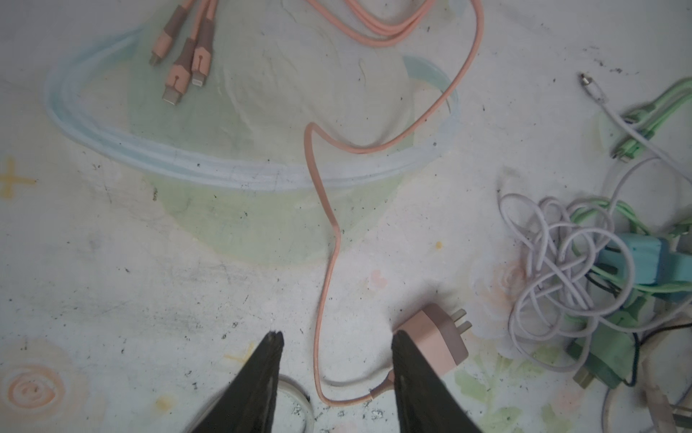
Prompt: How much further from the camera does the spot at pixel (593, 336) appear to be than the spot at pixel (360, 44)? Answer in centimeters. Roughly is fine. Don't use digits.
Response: Six centimetres.

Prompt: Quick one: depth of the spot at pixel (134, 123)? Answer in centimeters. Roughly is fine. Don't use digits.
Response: Sixteen centimetres.

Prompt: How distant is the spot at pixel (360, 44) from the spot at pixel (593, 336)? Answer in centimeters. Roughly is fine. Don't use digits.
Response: Thirty-three centimetres.

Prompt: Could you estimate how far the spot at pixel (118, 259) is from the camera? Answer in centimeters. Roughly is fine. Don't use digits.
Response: Sixteen centimetres.

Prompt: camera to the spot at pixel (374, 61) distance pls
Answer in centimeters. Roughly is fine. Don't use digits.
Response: Eighteen centimetres.

